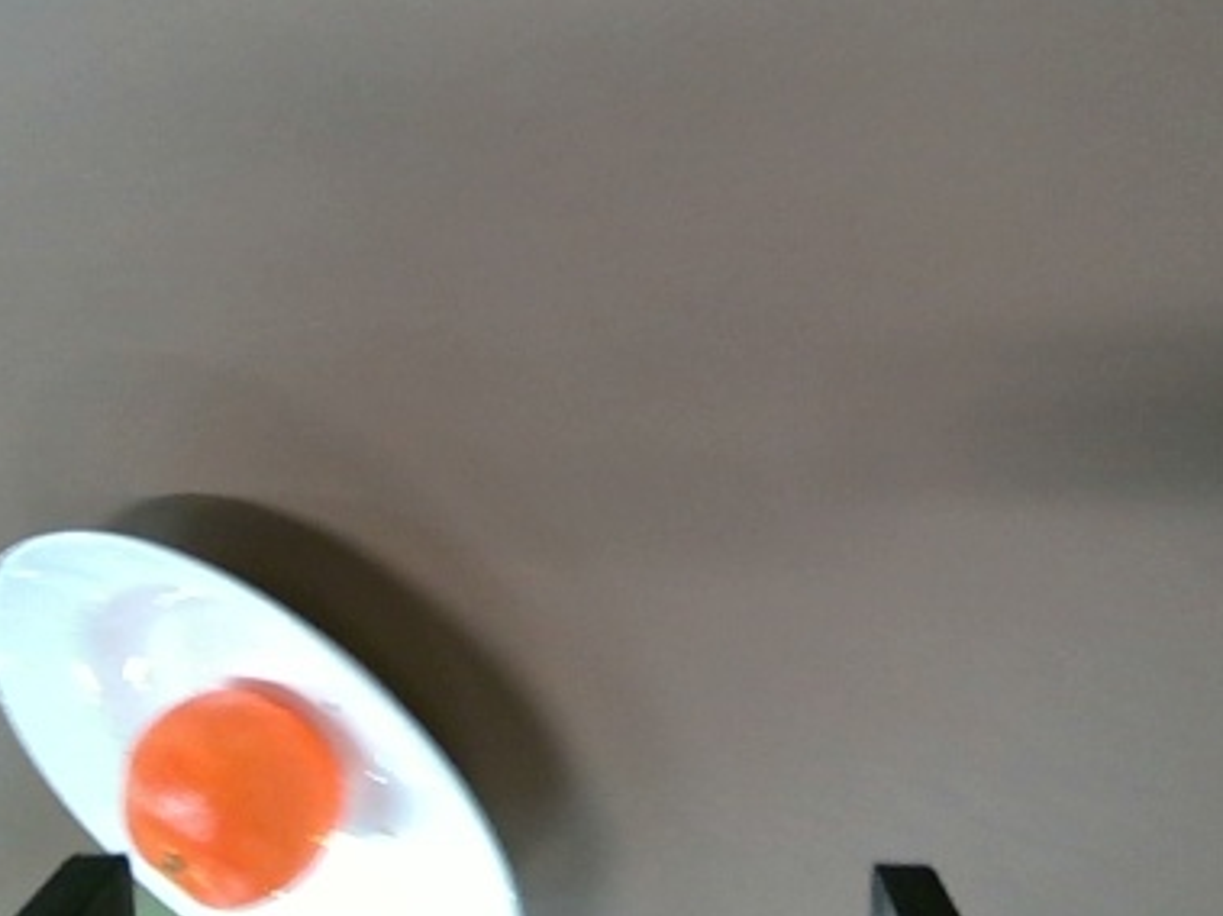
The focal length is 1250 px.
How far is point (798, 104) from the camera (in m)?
0.24
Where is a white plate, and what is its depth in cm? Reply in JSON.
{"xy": [104, 627], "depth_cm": 44.3}
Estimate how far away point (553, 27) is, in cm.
25.6
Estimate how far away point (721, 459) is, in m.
0.29
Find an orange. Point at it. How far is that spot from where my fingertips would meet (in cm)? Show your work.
Where the fingertips would meet: pixel (513, 891), depth ≈ 16.4 cm
Orange: pixel (233, 772), depth ≈ 40.6 cm
Forward = object depth − fingertip depth = 40.6 − 16.4 = 24.2 cm
Right of the fingertips ≈ -10.7 cm
Down from the fingertips ≈ 5.0 cm
Distance = √(forward² + right² + down²) = √(24.2² + (-10.7)² + 5.0²) = 26.9 cm
